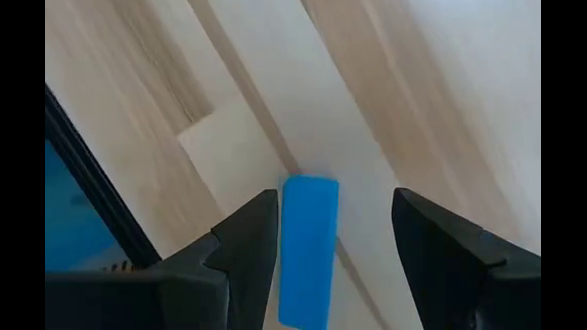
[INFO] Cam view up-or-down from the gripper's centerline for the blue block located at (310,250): Down
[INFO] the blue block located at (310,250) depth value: 0.148 meters
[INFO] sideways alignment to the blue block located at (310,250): 0.006 meters to the left
